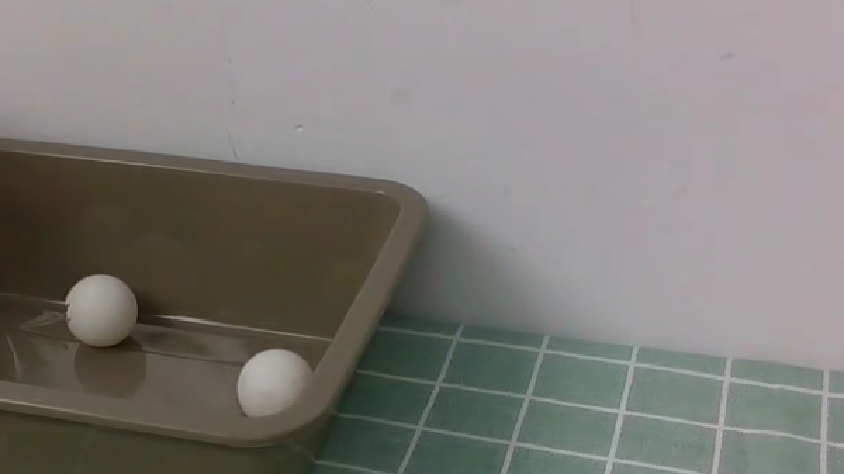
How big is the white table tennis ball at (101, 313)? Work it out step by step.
Actual span ≈ 4.0 cm
Endpoints: (101, 274), (101, 346)
Apparent span = 346 − 274 = 72 px
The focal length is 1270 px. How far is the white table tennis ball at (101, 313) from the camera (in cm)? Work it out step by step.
Depth = focal length × actual span / apparent span = 1270 × 4.0 / 72 = 70.6 cm
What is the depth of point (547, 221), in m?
0.688
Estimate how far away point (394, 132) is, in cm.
68.5
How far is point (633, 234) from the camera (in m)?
0.677
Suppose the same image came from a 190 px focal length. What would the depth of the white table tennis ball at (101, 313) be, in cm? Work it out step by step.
Depth = focal length × actual span / apparent span = 190 × 4.0 / 72 = 10.6 cm
